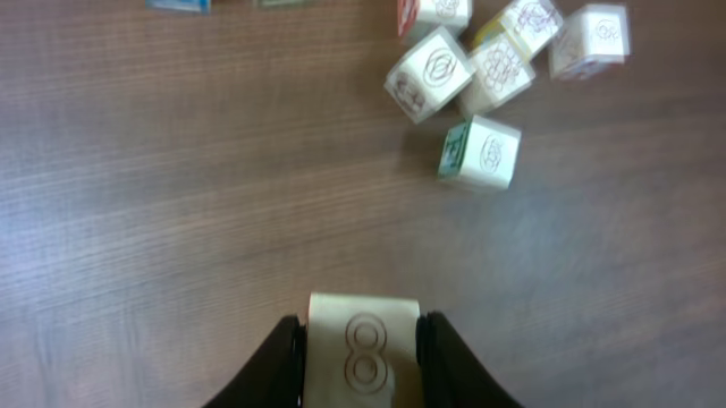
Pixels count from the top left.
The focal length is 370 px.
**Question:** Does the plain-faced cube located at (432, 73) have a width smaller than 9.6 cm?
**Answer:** Yep.

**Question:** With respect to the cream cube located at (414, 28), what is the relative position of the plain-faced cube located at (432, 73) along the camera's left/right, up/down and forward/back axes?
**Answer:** Right by 0.8 cm / down by 2.8 cm / back by 1.0 cm.

